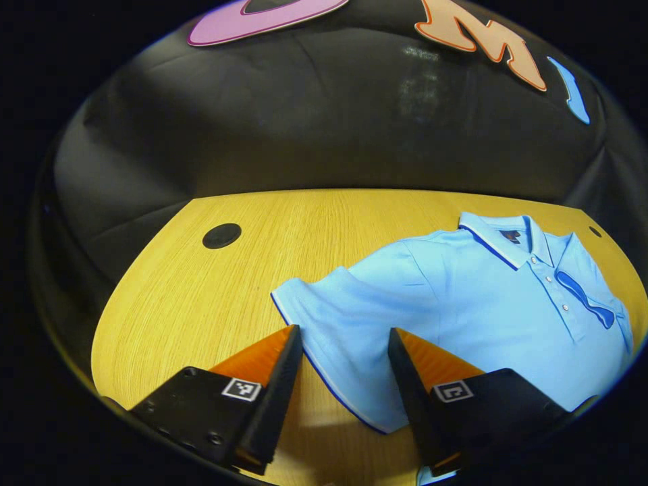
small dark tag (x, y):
(x=511, y=236)
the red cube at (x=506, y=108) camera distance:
Not found
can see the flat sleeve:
Yes
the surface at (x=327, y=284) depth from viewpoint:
7 inches
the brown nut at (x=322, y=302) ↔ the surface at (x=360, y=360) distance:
Not in this picture
